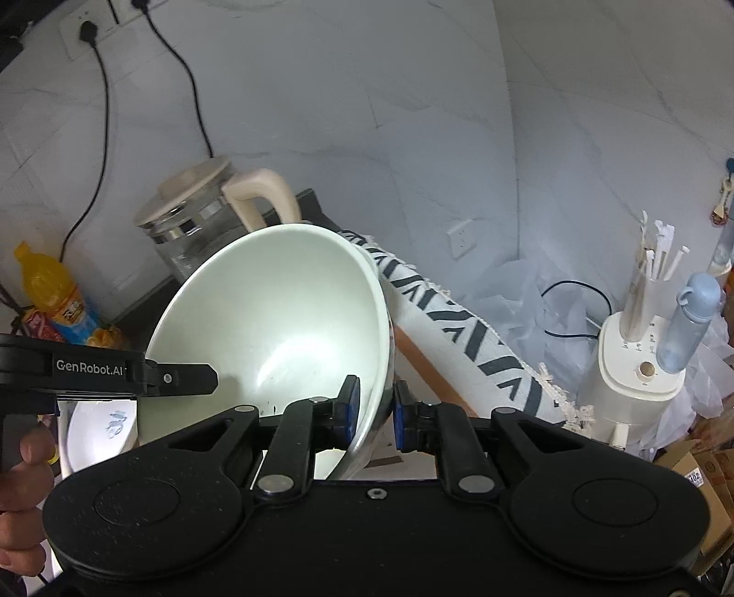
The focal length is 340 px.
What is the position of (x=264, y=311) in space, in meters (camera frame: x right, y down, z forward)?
(-0.067, 0.005, 0.197)

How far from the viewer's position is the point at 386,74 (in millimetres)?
530

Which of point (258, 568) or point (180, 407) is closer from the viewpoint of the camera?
point (258, 568)

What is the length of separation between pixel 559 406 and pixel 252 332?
0.845 ft

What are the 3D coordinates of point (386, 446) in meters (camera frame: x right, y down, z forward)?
(0.008, 0.124, 0.279)

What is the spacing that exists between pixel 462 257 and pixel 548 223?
271 mm

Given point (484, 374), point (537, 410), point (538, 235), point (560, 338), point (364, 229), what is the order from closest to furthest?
point (537, 410) → point (484, 374) → point (364, 229) → point (560, 338) → point (538, 235)

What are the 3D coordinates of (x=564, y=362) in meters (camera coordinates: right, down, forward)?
(0.486, 0.154, 0.783)

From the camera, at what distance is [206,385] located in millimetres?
177

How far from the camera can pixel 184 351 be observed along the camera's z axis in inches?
7.06

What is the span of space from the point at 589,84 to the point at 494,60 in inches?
9.27

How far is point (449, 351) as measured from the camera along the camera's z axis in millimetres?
323

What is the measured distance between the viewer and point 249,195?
357 millimetres

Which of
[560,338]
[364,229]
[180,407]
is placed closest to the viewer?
[180,407]

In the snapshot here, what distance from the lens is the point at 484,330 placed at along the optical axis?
328 mm

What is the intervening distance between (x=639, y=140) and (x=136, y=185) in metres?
0.909

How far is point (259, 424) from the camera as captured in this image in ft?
0.287

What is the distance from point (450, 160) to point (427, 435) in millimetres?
733

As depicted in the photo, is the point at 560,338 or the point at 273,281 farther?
the point at 560,338

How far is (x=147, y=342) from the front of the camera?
0.478m

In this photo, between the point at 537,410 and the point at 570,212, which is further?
the point at 570,212

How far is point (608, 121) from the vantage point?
0.512m

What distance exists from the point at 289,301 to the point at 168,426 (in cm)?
10.4
